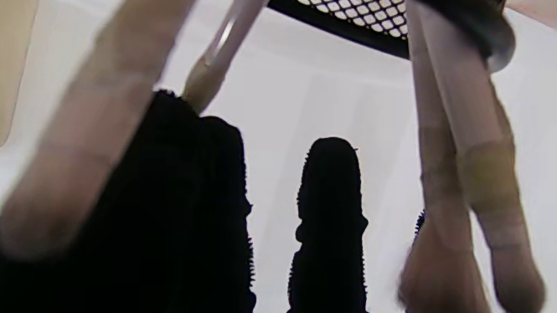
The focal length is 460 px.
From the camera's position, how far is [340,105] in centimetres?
39.5

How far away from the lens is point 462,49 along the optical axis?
83 mm

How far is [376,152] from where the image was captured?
408 millimetres

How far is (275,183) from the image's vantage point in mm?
394

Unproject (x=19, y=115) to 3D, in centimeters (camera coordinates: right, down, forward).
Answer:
(-19.3, -3.0, 35.4)

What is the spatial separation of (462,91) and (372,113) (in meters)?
0.323

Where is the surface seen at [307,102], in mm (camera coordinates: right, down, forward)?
(26, -46, 390)

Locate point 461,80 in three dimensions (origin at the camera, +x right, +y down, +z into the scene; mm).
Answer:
(34, -14, 83)

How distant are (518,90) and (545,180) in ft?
0.308

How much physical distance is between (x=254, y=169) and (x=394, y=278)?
0.173 meters

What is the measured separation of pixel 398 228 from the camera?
0.424 m

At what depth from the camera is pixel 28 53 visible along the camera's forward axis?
35.1 centimetres

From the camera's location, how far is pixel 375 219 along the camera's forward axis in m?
0.418

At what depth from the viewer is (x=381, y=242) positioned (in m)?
0.422

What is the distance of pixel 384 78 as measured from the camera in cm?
39.8
